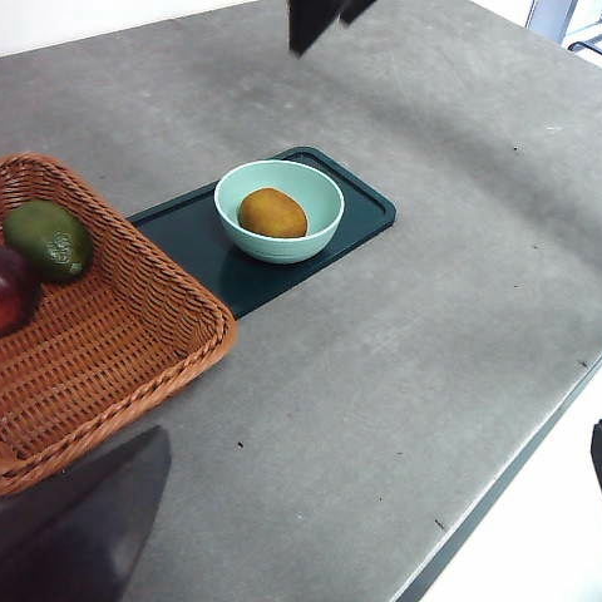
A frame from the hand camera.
### Please work out how wide the golden oval fruit is. I need it in centimetres. Number only.
6.2

### Need depth of the golden oval fruit from the camera. I need it in centimetres. Number only.
53.5

